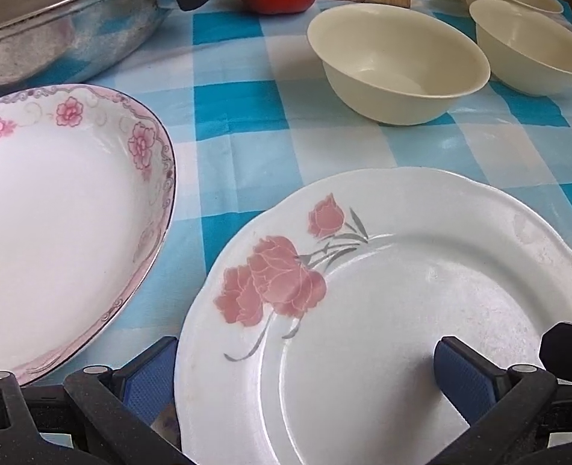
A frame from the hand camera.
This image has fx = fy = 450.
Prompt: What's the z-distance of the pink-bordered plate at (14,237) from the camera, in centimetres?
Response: Approximately 19.9 centimetres.

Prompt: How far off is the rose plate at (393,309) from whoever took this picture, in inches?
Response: Approximately 6.2 inches.

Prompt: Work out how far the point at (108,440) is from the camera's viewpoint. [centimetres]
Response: Approximately 7.1 centimetres.

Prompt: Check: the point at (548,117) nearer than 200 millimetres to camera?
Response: No.

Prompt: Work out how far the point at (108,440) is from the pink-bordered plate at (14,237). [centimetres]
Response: Approximately 17.0 centimetres.

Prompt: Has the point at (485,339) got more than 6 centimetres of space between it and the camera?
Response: Yes.

